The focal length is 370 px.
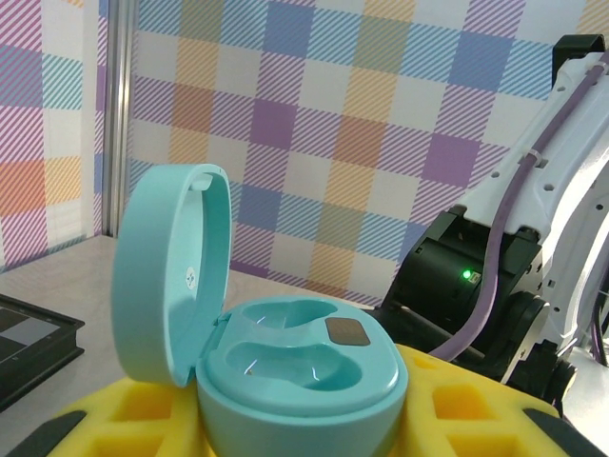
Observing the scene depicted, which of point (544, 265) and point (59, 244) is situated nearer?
point (544, 265)

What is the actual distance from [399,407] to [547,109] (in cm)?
29.1

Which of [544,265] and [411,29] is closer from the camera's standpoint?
[544,265]

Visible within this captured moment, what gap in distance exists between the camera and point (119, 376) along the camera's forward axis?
0.432m

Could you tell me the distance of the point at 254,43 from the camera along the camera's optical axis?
0.720 m

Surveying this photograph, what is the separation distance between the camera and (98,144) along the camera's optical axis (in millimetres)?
789

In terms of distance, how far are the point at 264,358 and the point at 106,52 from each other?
2.841ft

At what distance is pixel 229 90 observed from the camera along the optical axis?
0.753 m

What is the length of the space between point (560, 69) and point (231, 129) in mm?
597

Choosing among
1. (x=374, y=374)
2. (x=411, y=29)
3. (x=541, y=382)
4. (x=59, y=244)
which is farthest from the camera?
(x=59, y=244)

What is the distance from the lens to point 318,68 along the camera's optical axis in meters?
0.708

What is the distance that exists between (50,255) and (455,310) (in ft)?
2.336

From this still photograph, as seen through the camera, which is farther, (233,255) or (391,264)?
(233,255)

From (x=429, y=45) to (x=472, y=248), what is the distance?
56.5 cm

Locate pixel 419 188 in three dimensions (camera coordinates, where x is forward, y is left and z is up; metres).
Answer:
(0.728, -0.234, 0.079)

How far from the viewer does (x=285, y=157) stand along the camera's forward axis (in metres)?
0.764

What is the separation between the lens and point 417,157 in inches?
28.14

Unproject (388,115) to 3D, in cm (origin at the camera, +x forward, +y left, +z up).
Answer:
(70.6, -17.0, 21.6)

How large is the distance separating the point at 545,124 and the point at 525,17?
507mm

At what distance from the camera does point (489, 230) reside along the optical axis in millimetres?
232

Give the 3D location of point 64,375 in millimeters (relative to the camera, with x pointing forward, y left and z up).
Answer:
(419, 266, -165)

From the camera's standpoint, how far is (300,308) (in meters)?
0.094

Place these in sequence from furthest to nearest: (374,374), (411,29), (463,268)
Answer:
(411,29), (463,268), (374,374)
